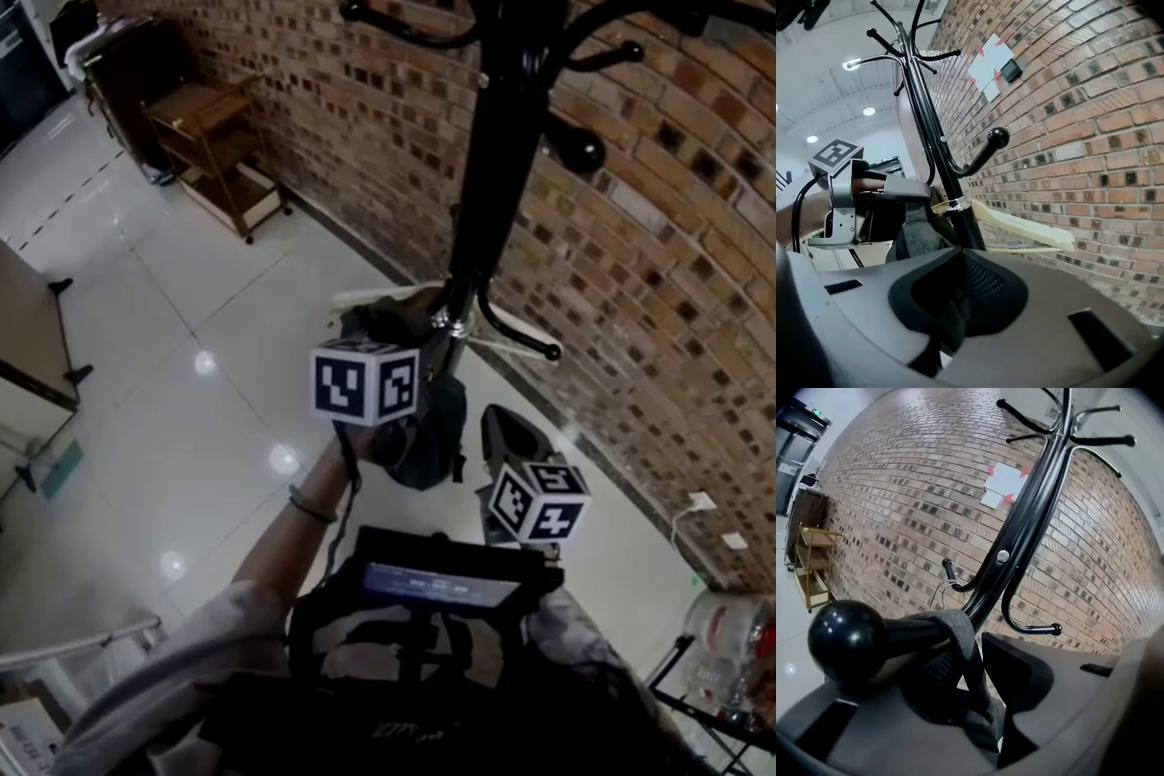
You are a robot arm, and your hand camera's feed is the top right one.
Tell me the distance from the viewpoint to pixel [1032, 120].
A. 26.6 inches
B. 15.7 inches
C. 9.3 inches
B
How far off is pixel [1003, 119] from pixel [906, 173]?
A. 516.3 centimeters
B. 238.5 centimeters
A
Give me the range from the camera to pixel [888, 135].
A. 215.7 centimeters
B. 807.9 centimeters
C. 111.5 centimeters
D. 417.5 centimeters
D
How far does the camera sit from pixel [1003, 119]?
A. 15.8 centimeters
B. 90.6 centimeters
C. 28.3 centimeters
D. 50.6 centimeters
D
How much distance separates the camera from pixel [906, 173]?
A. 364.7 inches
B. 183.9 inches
B
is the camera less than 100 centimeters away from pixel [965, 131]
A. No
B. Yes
B
